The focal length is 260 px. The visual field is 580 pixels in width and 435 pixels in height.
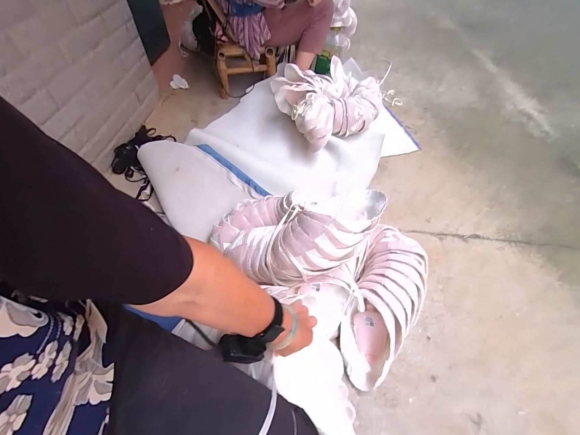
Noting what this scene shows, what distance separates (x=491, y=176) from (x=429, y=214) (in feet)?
1.283

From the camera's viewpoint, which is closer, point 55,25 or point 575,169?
point 55,25

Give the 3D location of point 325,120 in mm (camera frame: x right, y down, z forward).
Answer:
(141, -389, 1050)

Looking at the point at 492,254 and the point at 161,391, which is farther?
the point at 492,254

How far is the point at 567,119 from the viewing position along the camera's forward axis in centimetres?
146.6

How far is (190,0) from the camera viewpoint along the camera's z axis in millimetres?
2091

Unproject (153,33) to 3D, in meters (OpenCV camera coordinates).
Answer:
(-0.812, -1.092, 1.562)

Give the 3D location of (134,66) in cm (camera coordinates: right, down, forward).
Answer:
(-62.0, -60.4, 104.8)

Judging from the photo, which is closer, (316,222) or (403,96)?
(316,222)

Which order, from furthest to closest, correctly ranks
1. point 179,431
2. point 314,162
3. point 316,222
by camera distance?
point 314,162 → point 316,222 → point 179,431

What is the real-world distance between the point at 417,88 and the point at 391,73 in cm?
22.8

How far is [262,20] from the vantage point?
43.31 inches

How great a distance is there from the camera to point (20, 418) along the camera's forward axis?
16.3cm

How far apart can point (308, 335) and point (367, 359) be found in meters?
0.294

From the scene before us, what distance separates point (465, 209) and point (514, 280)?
0.279 m

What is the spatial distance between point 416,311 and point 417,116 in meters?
1.111

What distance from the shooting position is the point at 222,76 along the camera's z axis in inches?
48.64

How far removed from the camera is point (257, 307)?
32.6 centimetres

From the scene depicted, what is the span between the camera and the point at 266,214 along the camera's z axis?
733mm

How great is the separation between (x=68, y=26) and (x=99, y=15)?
125mm

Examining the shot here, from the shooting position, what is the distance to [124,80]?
3.369ft

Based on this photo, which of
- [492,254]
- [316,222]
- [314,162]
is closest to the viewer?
[316,222]

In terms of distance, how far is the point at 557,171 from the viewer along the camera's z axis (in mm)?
1184
